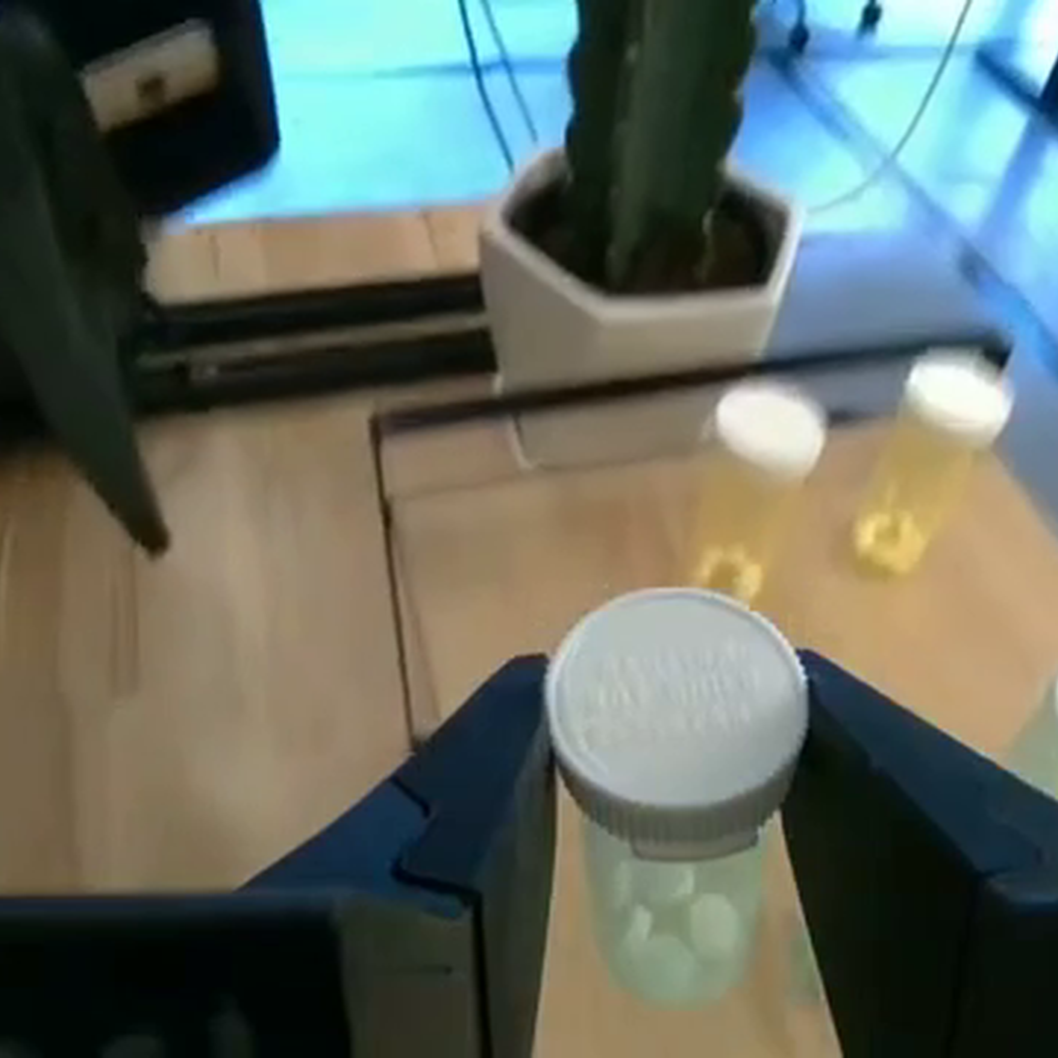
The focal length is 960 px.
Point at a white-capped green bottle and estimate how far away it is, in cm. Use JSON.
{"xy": [674, 689], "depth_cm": 9.1}
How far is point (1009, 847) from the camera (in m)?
0.063
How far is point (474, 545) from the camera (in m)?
0.270
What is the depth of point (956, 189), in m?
2.461
